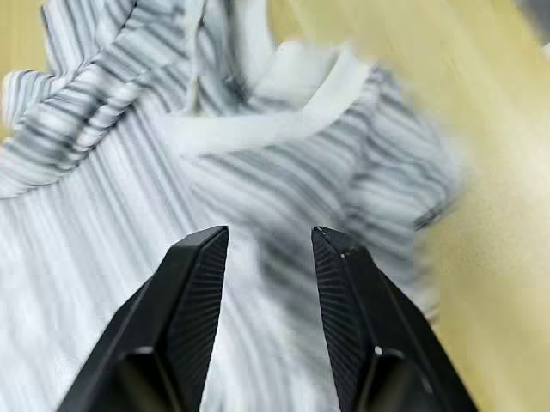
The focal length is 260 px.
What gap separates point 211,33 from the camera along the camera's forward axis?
5.88 inches

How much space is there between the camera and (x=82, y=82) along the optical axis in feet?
0.55

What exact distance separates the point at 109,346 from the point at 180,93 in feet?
0.47

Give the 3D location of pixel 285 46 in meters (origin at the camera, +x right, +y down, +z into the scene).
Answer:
(0.005, -0.093, 0.140)

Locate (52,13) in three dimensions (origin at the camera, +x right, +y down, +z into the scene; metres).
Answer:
(-0.170, -0.158, 0.192)

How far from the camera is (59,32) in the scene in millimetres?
187

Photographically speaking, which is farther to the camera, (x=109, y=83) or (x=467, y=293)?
(x=109, y=83)

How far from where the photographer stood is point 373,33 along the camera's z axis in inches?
5.77

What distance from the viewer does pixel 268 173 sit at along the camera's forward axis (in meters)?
0.12

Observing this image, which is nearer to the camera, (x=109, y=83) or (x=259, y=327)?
(x=259, y=327)

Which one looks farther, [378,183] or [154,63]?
[154,63]

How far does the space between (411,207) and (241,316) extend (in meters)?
0.09

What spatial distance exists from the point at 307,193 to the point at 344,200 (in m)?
0.02

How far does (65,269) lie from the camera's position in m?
0.16

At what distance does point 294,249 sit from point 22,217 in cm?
19.1

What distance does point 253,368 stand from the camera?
12.1cm

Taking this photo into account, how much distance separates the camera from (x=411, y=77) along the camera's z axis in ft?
0.45

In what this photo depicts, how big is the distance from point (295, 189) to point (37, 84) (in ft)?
0.68

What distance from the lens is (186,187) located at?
5.67 inches

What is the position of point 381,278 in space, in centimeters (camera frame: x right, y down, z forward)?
(2.5, 1.4, 6.3)

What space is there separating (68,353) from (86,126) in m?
0.14
